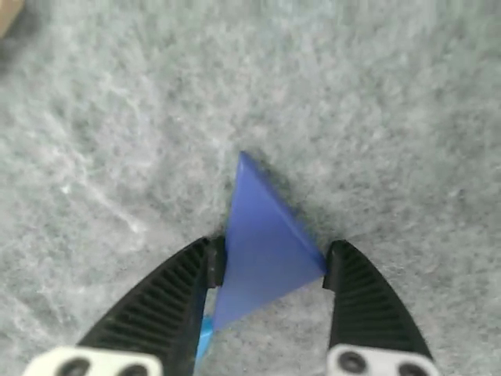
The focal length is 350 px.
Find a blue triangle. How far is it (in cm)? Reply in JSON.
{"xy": [274, 258], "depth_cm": 12.0}
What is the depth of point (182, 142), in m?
0.11
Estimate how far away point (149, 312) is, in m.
0.09
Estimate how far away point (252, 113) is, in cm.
10.9
